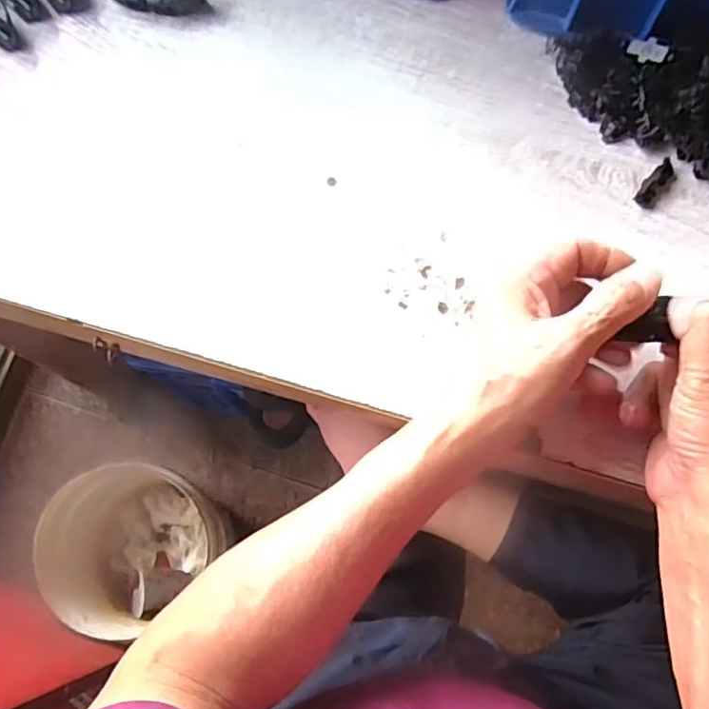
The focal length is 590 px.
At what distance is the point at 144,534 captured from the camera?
101.2cm

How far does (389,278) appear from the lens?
15.82 inches

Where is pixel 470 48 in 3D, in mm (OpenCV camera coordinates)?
(81, -198, 451)

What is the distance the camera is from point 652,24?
0.417 meters

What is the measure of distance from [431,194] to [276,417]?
446mm

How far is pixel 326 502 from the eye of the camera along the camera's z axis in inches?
12.67

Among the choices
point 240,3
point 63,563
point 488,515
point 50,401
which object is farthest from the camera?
point 50,401

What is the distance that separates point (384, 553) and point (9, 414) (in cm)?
108.9

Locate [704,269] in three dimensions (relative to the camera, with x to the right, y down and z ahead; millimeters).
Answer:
(227, -49, 388)

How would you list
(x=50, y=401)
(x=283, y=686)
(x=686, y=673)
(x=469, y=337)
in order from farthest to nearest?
(x=50, y=401), (x=469, y=337), (x=283, y=686), (x=686, y=673)

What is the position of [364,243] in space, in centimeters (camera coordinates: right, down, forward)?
(0.8, -6.6, 41.2)

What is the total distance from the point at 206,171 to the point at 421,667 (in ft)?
1.226

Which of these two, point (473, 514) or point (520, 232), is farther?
point (473, 514)

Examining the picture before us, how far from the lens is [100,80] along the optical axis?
457 mm

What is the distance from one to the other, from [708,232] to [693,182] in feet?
0.119

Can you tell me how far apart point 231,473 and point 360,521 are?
863mm

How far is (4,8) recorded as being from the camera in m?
0.458

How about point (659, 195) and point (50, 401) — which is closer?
point (659, 195)

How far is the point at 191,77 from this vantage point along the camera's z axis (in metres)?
0.450

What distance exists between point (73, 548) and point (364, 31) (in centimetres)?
84.4

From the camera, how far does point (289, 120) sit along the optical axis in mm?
438

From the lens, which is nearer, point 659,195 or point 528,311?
point 528,311

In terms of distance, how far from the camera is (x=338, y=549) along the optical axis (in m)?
0.301
